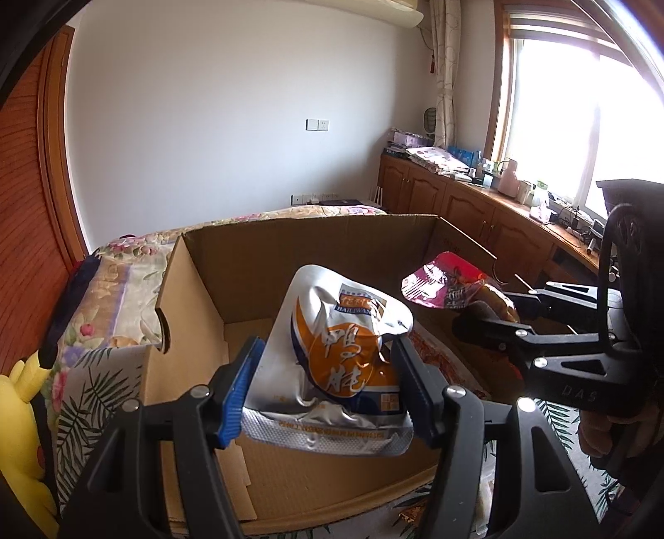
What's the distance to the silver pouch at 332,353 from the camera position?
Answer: Around 0.094 meters
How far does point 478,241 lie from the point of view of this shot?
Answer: Around 1.275 meters
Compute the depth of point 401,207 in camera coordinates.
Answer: Around 1.872 meters
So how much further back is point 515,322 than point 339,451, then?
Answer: Around 0.051 meters
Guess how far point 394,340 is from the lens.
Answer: Around 0.104 meters
